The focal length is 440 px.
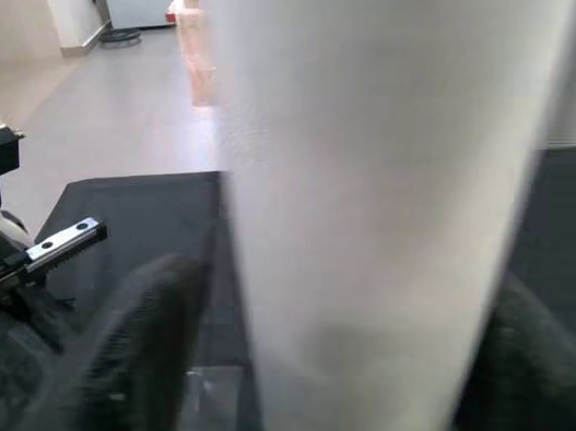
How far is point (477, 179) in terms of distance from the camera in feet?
0.17

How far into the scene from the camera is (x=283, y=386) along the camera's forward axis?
68 millimetres

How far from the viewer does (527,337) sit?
6.5 centimetres

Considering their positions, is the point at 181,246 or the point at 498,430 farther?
the point at 181,246

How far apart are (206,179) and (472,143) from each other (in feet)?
1.27

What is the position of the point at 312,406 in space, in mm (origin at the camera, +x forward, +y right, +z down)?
(67, 4, 29)

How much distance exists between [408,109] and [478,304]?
1.23 inches

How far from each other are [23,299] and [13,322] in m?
0.02

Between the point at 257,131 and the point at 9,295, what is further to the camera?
the point at 9,295

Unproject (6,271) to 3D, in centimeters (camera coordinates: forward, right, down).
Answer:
(19.6, -12.9, 2.6)

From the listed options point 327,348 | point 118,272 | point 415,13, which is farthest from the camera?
point 118,272

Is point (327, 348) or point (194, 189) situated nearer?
point (327, 348)

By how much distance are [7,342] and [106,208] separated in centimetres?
22.3

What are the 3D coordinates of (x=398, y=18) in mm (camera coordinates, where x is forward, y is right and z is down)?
(40, 10, -18)

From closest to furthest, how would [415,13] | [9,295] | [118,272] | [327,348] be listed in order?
[415,13], [327,348], [9,295], [118,272]

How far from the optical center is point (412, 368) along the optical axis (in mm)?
62

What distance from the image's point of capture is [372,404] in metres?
0.07

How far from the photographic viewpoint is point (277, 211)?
52 millimetres

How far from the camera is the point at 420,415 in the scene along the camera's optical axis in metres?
0.07

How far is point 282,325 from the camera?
6.1cm

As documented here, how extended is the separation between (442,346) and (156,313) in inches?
1.73

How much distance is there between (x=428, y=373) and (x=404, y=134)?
36 millimetres

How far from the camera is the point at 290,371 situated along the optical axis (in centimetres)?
6.5
